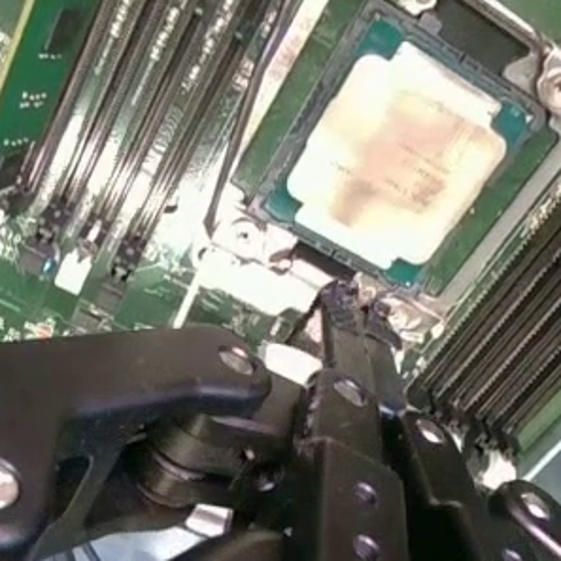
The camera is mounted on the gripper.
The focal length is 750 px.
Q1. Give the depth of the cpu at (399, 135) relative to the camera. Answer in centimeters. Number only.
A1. 17.8

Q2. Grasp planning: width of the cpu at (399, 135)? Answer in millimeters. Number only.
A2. 43

